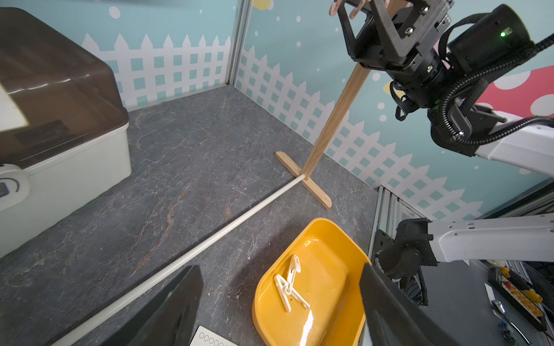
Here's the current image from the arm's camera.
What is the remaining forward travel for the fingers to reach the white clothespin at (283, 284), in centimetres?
16.6 centimetres or so.
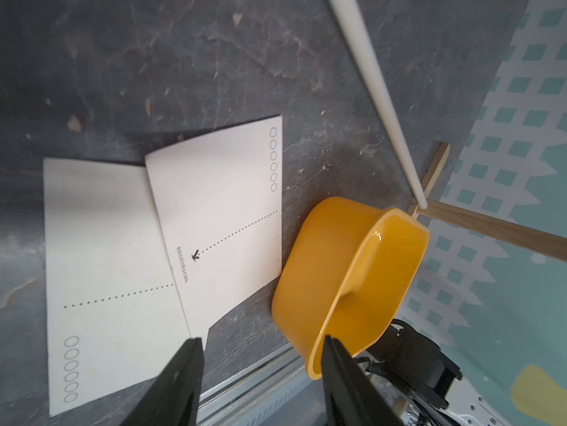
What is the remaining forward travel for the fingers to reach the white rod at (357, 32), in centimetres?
14.3 centimetres or so.
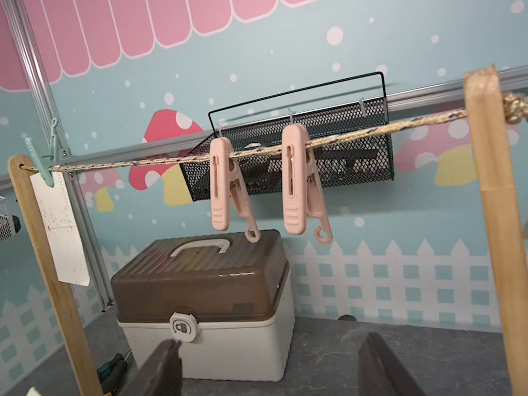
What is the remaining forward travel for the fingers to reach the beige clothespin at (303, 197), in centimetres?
9.8 centimetres or so.
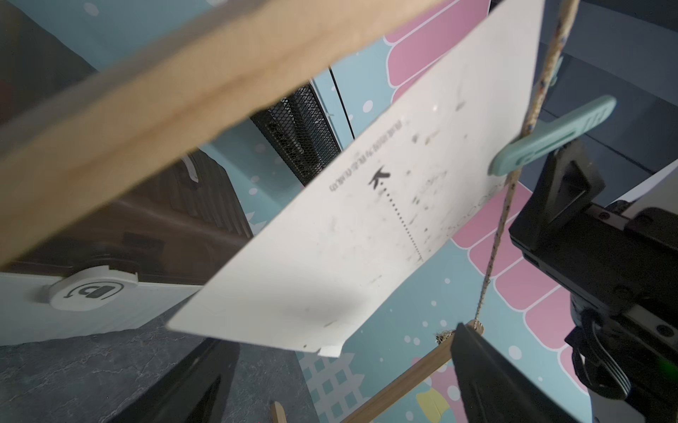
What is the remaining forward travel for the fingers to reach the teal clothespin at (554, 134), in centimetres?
4.5 centimetres or so.
